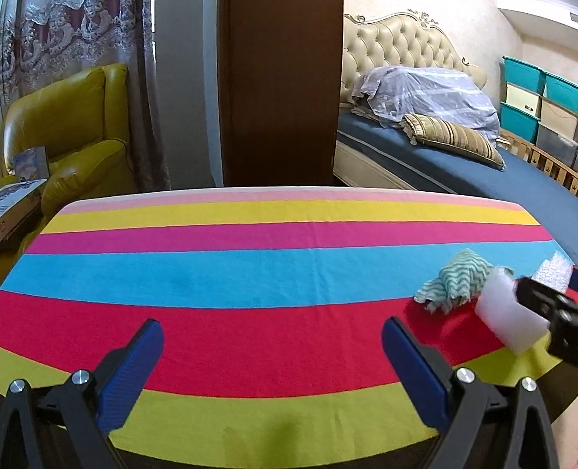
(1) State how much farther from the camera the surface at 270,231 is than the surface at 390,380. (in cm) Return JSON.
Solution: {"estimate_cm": 12.5}
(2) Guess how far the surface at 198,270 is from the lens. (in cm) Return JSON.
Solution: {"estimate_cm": 21.3}
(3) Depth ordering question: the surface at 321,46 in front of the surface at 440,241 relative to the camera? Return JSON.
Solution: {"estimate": false}
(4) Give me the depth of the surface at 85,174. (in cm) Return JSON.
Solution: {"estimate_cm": 63.4}
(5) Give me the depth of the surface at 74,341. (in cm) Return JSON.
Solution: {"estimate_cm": 13.9}
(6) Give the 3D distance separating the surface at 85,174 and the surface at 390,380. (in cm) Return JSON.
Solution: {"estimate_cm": 89.8}
